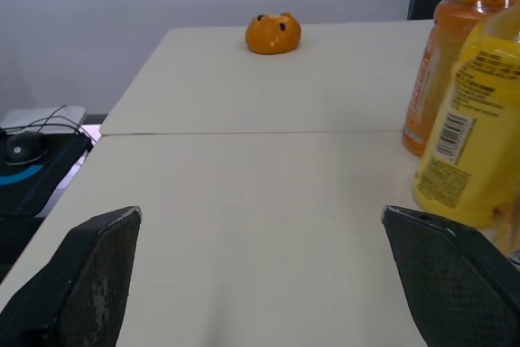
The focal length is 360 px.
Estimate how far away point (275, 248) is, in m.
0.230
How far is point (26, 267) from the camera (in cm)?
23.3
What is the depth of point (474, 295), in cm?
6.5
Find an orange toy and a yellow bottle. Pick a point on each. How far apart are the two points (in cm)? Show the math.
Orange toy: at (272, 33), depth ≈ 51.3 cm
Yellow bottle: at (468, 173), depth ≈ 21.4 cm
Difference across the image ≈ 22.6 cm
Depth difference = 51.3 − 21.4 = 29.9 cm
Straight-line distance = √(difference across the image² + depth difference²) = √(22.6² + 29.9²) = 37.5 cm
